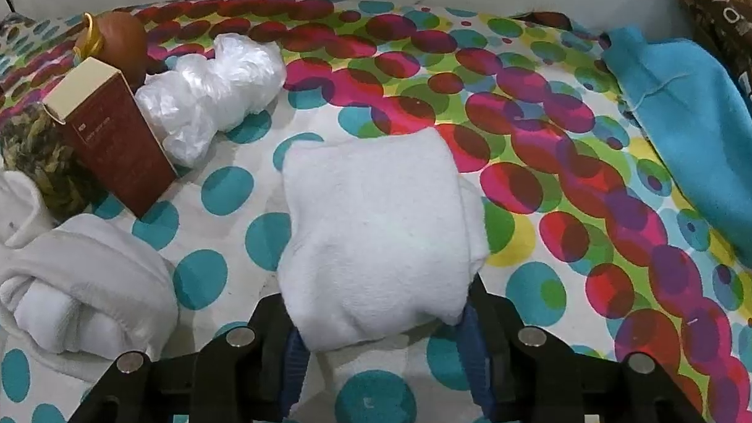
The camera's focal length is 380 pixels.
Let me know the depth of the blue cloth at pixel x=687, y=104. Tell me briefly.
15.5 cm.

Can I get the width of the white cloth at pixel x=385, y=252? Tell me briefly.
roughly 5.2 cm

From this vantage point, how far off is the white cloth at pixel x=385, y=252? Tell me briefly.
It's about 8.7 cm away.

